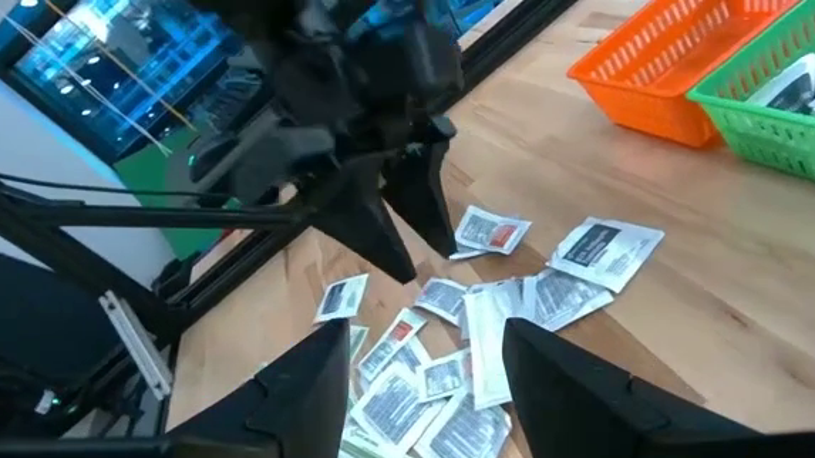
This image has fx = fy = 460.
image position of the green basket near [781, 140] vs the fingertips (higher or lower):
Higher.
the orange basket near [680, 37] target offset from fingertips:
Right by 9 inches, up by 4 inches and forward by 12 inches.
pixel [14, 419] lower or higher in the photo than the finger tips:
Lower.
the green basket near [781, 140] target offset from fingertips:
Right by 7 inches, up by 1 inch and forward by 6 inches.
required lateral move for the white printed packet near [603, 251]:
Right.
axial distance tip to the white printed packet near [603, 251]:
7 inches.
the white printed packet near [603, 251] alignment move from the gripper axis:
The alignment correction needed for the white printed packet near [603, 251] in the gripper's frame is 5 inches right and 2 inches down.
